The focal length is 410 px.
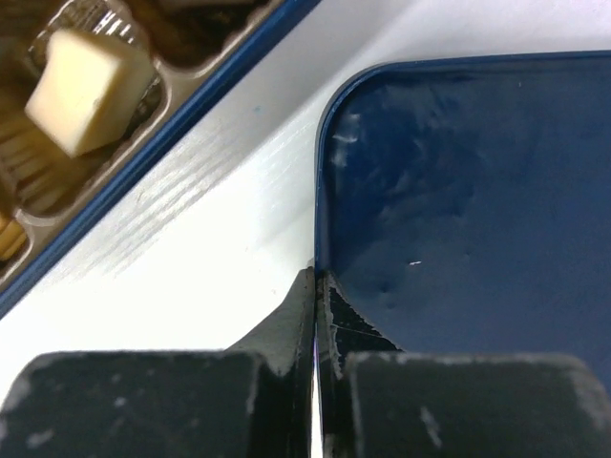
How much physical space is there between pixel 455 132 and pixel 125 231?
11.5 cm

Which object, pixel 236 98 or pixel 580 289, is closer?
pixel 236 98

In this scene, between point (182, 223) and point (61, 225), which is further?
point (182, 223)

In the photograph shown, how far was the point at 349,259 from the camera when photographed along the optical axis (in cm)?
14.9

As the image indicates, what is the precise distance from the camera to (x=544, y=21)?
0.397ft

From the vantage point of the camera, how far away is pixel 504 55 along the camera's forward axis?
124 millimetres

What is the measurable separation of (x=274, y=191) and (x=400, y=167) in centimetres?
4.3

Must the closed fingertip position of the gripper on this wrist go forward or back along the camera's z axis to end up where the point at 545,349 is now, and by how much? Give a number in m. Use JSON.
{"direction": "forward", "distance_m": 0.022}

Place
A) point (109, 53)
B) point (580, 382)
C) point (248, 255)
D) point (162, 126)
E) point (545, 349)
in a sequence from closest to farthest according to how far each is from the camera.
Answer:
1. point (580, 382)
2. point (162, 126)
3. point (109, 53)
4. point (248, 255)
5. point (545, 349)

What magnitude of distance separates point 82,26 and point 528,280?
0.17 metres

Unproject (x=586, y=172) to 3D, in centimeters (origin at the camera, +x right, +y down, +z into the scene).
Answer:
(9.8, -2.0, 14.0)

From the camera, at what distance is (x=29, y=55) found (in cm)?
11.1

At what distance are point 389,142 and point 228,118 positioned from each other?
5.2 cm

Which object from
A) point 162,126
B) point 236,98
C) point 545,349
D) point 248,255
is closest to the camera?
point 162,126

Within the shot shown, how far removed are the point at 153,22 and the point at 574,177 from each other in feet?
0.46

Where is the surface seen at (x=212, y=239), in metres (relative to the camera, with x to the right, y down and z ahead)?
(-0.032, 0.004, 0.146)

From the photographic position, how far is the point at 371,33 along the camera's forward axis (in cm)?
12.0

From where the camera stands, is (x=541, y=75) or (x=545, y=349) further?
(x=545, y=349)

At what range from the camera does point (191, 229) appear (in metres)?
0.14

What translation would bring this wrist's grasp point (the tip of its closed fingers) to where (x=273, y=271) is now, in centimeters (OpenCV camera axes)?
(-1.6, -0.2, 0.4)

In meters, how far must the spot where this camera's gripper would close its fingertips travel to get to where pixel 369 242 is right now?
0.02

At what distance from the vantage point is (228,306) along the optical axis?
15.9cm

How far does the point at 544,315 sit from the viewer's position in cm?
16.4

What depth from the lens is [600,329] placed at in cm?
16.9

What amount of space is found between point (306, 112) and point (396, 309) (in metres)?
0.08

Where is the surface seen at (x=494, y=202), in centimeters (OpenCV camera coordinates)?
(6.6, -0.9, 14.3)

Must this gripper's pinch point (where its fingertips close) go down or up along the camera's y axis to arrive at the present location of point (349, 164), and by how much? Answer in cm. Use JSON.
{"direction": "up", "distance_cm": 3.8}
